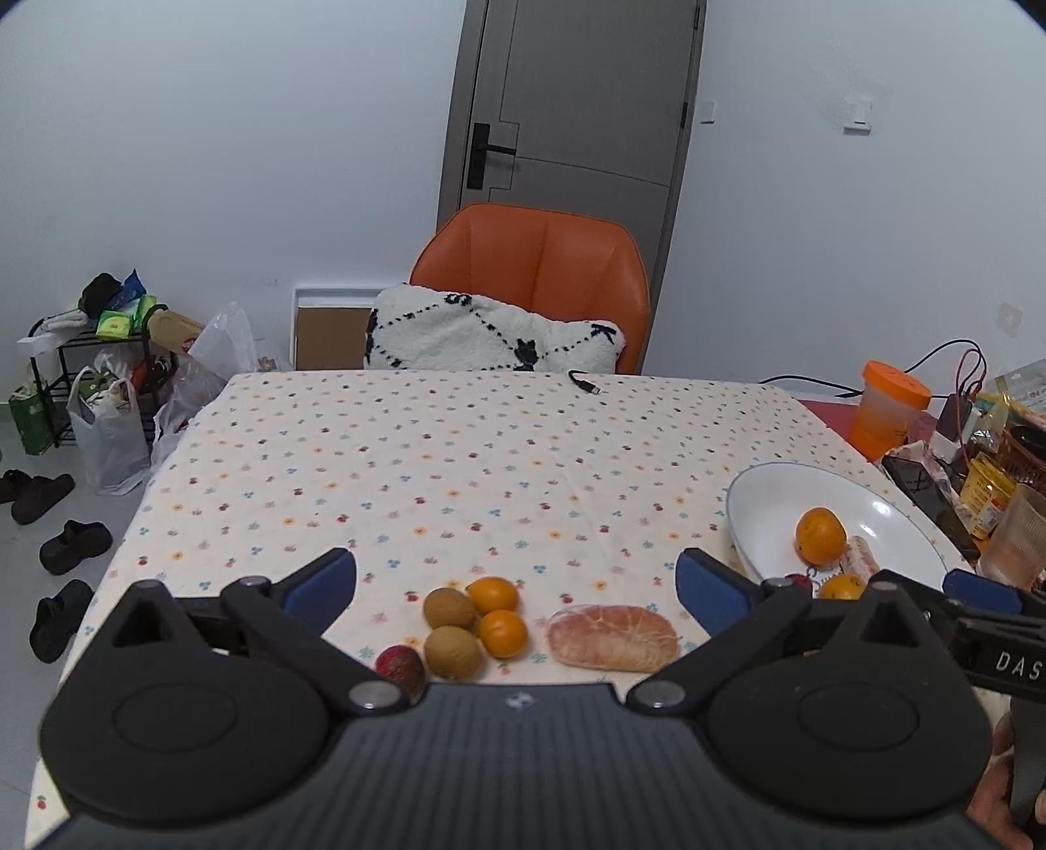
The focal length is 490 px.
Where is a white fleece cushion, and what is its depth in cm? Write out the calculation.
Pixel: (419, 329)
Endpoints: (368, 326), (620, 331)
Apparent size = sqrt((620 - 368)^2 + (331 - 326)^2) = 252 px
Real size ≈ 47.1 cm
Distance from the camera = focal length * real size / apparent size = 490 * 47.1 / 252 = 91.6 cm
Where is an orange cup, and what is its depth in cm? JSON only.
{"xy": [891, 399], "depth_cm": 46.0}
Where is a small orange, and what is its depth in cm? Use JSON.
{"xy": [503, 629], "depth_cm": 22.7}
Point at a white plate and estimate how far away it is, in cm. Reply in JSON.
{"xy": [768, 497], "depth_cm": 35.0}
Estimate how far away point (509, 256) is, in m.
0.95
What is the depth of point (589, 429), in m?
0.46
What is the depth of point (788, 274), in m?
1.17
